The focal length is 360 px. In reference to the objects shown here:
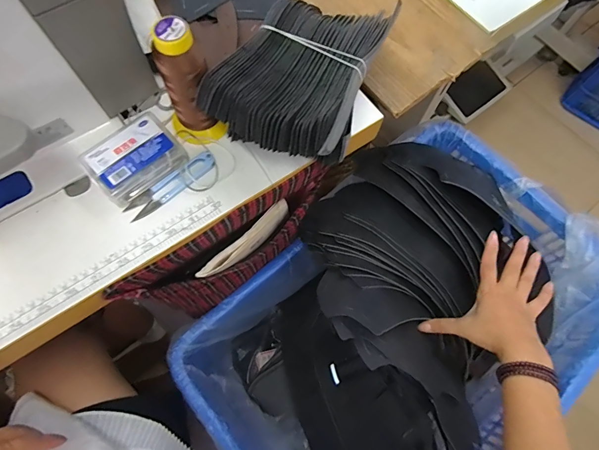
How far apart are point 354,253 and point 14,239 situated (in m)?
0.367

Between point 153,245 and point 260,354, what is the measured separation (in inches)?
14.87

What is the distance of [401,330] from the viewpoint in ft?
1.474

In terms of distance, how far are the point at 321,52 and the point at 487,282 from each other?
12.91 inches

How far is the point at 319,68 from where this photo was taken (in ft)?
1.098

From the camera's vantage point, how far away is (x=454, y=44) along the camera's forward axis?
0.428 meters

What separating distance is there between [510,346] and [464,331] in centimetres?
5.3

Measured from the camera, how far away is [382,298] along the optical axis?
443mm

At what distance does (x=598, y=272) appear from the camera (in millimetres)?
545

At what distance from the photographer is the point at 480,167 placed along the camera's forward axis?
0.606 m

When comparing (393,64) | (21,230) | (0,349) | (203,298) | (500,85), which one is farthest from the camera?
(500,85)

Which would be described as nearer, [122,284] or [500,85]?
[122,284]

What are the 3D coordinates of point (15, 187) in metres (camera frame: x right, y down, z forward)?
(-0.283, -0.038, 0.356)

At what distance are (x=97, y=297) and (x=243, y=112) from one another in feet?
0.717

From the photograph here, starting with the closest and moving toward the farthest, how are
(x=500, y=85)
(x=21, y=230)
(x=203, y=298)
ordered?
(x=21, y=230) < (x=203, y=298) < (x=500, y=85)

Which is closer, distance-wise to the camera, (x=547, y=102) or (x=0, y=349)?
(x=0, y=349)

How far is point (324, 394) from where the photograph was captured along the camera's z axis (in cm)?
53.3

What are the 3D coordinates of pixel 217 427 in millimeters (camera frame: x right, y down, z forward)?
(-104, 255, 451)

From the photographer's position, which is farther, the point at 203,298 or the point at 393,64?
the point at 203,298

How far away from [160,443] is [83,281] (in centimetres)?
24.0

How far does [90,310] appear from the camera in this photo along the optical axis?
1.139 ft

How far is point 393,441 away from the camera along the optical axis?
484 millimetres

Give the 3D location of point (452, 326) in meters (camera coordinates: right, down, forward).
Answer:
(0.187, 0.124, 0.438)
